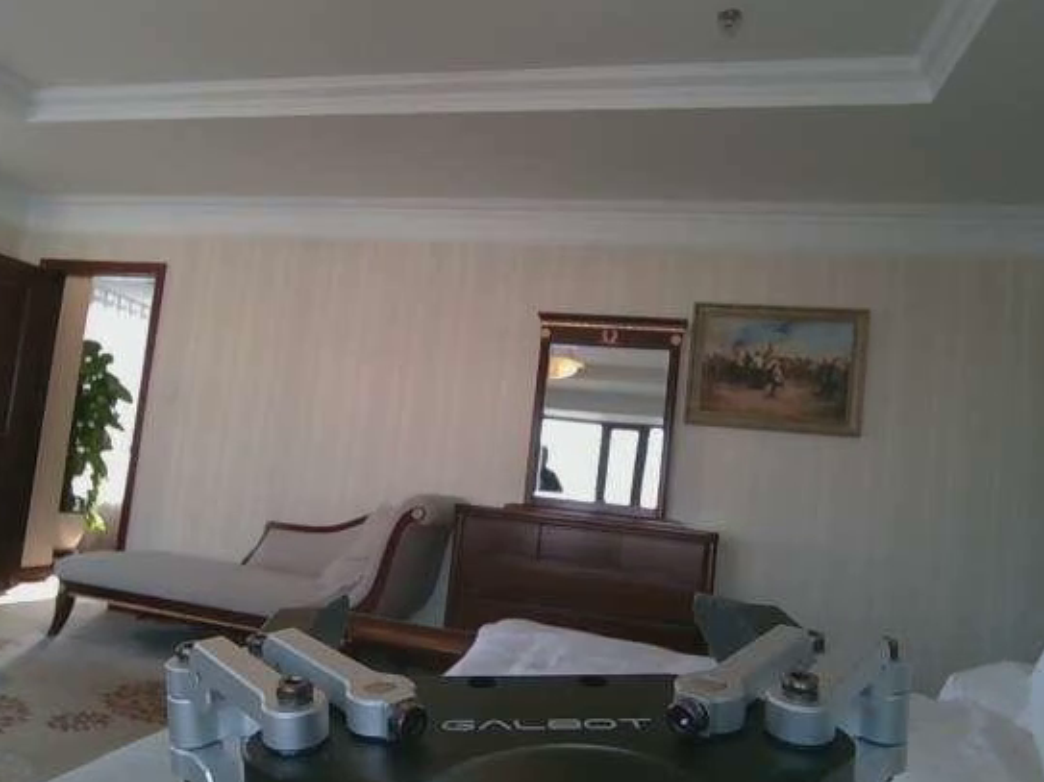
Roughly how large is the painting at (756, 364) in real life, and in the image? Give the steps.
Actual span ≈ 79.3 cm
Opposite edges: (690, 360), (864, 373)
Span in the image = √((864 − 690)² + (373 − 360)²) = 174 px
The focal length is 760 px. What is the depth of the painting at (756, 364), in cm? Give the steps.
Distance = focal length × actual span ÷ span in the image = 760 × 79.3 ÷ 174 = 346.4 cm
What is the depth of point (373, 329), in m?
4.139
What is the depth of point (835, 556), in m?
3.462
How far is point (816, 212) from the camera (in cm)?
361.4
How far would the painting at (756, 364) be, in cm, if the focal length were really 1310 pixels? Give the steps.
Distance = focal length × actual span ÷ span in the image = 1310 × 79.3 ÷ 174 = 597.0 cm
